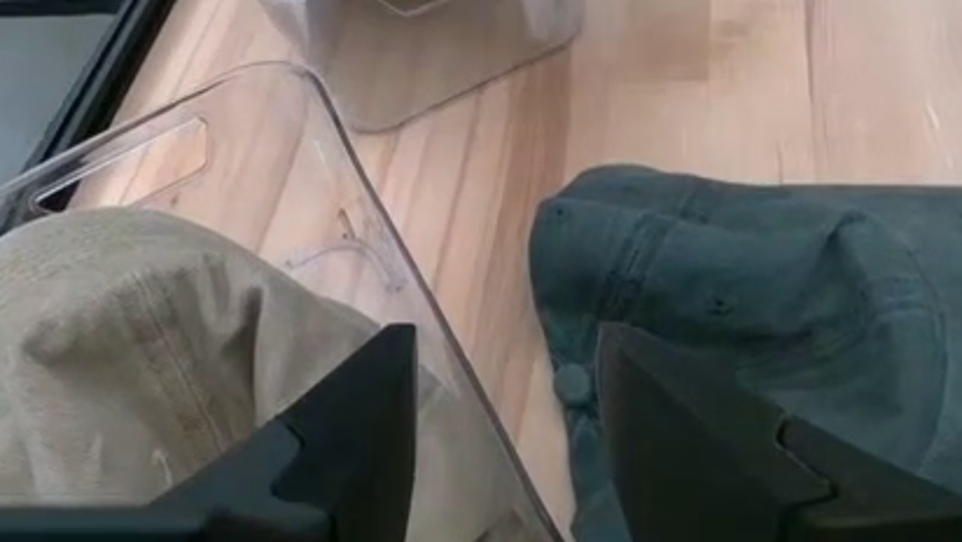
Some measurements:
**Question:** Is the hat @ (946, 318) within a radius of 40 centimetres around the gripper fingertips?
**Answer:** Yes.

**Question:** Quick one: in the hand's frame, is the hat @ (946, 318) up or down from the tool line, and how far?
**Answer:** 5.5 centimetres down.

